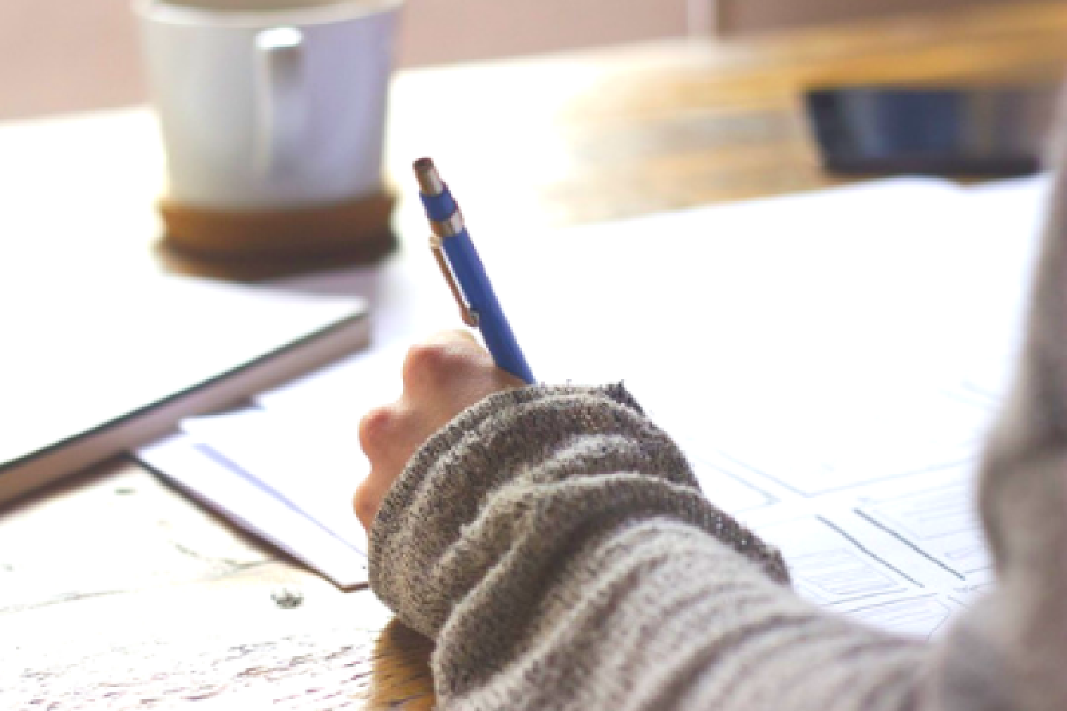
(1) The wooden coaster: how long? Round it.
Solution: 10 centimetres
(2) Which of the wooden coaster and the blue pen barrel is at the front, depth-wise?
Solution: The blue pen barrel
